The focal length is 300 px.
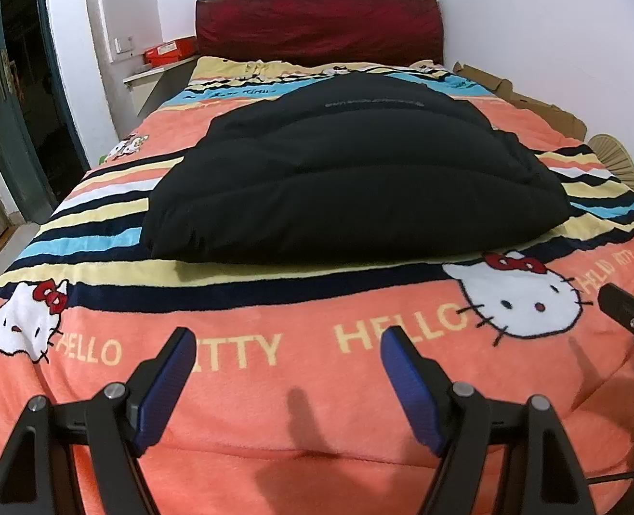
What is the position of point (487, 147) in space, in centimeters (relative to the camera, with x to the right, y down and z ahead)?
(19.2, -11.9, 27.2)

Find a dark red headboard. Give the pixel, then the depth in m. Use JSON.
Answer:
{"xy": [317, 24], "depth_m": 1.263}

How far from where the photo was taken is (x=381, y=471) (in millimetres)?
151

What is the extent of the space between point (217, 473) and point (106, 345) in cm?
15.0

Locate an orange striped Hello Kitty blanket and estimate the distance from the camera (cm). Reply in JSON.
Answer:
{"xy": [244, 407], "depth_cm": 18.2}

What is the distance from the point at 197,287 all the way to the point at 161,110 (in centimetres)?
104.3

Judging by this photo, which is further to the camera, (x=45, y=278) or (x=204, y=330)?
(x=45, y=278)

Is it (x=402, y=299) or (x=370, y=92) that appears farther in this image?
(x=370, y=92)

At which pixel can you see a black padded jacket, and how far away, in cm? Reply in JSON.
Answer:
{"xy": [355, 181], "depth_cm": 24.7}

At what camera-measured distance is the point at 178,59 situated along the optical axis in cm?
120.6

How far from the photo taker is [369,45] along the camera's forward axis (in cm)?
135.0

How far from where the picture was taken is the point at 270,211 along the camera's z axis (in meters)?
0.24

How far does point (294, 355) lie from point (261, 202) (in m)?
0.13

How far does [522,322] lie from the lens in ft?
0.68

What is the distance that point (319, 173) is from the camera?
0.808 feet

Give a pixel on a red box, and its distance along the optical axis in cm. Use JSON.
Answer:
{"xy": [167, 54], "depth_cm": 116.8}

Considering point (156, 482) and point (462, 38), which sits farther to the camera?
point (462, 38)

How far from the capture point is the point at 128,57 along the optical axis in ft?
3.34

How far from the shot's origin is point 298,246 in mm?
257

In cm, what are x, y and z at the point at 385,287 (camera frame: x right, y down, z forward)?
(6.1, 2.7, 25.6)

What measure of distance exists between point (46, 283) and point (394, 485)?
44.3 centimetres
